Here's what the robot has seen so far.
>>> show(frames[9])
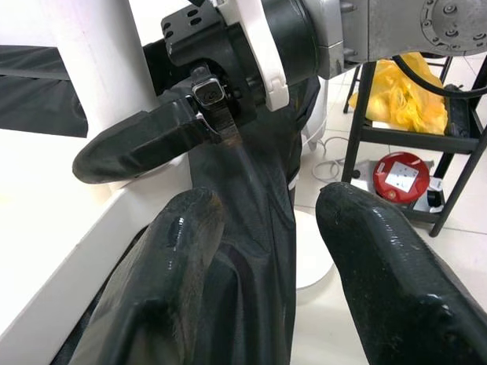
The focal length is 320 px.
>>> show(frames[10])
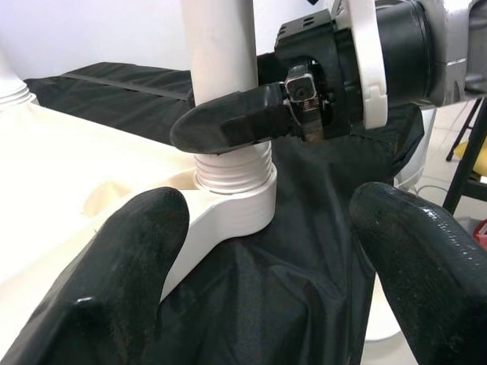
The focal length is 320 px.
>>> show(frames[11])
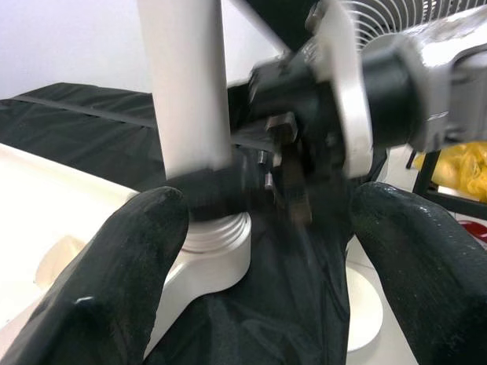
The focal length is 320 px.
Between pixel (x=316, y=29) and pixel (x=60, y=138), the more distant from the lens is pixel (x=60, y=138).
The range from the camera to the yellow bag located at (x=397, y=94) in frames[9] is eighty-one centimetres.
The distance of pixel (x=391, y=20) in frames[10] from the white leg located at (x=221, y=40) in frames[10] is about seven centimetres.
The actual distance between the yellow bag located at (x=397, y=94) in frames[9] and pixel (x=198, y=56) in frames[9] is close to eighty-one centimetres.
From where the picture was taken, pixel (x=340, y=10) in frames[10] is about thirteen centimetres away.
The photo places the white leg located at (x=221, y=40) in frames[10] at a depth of fourteen centimetres.
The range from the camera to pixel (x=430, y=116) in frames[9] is eighty centimetres.
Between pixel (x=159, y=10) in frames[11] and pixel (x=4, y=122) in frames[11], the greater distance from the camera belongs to pixel (x=4, y=122) in frames[11].
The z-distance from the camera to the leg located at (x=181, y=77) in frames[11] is fourteen centimetres.
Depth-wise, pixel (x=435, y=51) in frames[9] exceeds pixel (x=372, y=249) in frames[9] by eight centimetres.
